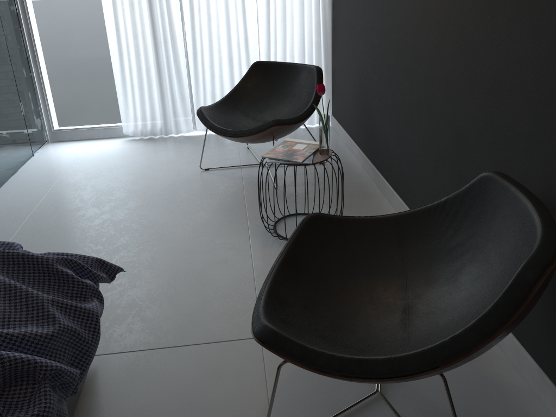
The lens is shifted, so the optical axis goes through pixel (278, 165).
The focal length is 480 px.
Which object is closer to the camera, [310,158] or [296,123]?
[310,158]

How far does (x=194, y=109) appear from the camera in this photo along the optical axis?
4.17m

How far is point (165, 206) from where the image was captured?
9.62 feet

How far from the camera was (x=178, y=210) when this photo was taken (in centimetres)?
287

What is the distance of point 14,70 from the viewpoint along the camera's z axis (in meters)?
3.64

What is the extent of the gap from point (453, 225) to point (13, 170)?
3.16m

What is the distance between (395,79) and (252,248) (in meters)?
1.20

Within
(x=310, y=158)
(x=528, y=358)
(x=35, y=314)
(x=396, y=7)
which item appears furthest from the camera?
(x=396, y=7)

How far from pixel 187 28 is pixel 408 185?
235 centimetres

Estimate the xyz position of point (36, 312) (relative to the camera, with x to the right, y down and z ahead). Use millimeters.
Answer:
(-583, 355, 1159)

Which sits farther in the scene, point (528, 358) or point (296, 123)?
point (296, 123)

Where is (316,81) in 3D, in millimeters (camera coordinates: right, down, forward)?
(265, -574, 3278)

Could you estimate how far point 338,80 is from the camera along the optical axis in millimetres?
3973

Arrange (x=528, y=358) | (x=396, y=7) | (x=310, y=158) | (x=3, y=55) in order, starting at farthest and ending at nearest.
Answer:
(x=3, y=55), (x=396, y=7), (x=310, y=158), (x=528, y=358)

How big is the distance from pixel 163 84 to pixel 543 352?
3.38 m

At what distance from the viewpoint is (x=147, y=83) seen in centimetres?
405

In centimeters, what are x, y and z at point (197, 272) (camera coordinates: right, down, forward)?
(-38, 50, 225)

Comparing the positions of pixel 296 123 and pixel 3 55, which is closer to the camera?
pixel 296 123

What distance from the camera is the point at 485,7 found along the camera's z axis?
5.50 ft

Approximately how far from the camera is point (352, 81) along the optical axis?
3527 mm

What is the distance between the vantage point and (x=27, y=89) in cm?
386

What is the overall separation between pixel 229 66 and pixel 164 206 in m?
1.59

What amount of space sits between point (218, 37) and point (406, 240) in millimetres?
2802
